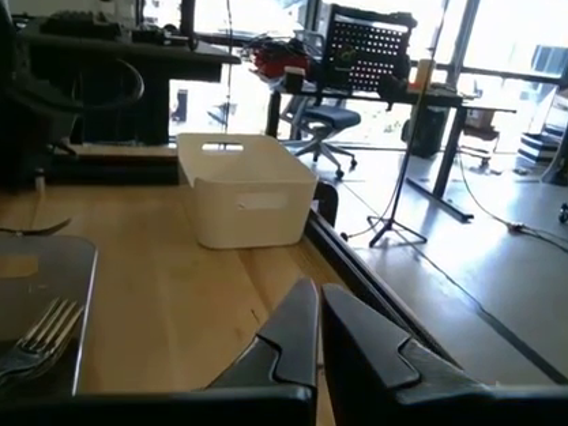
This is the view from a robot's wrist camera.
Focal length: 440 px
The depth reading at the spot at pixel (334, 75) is 2.28 m.
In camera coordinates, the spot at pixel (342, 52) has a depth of 2.25 m.
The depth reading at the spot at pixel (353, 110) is 3.50 m.
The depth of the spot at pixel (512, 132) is 4.69 m.
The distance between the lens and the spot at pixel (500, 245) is 2.74 m.
